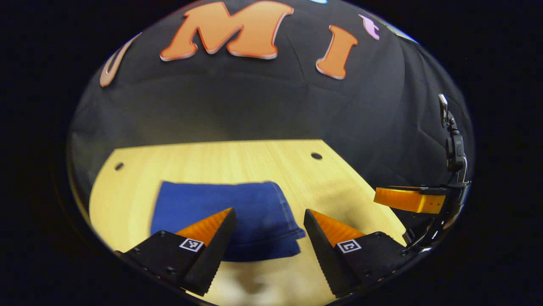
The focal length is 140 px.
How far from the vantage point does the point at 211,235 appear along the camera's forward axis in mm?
88

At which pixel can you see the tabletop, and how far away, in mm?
(237,159), 490 mm

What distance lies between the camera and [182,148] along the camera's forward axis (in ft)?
1.58

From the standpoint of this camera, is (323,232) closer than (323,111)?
Yes

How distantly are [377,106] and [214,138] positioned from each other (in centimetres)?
89.3

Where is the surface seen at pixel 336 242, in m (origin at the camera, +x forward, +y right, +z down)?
(0.077, 0.052, 0.078)

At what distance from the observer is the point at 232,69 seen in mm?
324

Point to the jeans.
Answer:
(253,217)

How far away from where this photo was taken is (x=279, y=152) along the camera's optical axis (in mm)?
561

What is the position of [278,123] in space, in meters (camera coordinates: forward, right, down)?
(0.552, 0.030, -0.153)

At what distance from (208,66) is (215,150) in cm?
35.6

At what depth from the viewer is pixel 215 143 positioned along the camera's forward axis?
549 mm

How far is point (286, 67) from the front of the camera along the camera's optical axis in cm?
35.9

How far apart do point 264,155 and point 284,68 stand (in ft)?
1.23

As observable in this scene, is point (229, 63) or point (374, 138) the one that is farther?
point (374, 138)

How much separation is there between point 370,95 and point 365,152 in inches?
16.64

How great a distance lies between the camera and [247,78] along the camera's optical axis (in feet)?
1.20

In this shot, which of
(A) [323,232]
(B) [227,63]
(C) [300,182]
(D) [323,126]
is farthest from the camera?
(D) [323,126]

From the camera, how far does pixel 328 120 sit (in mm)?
605
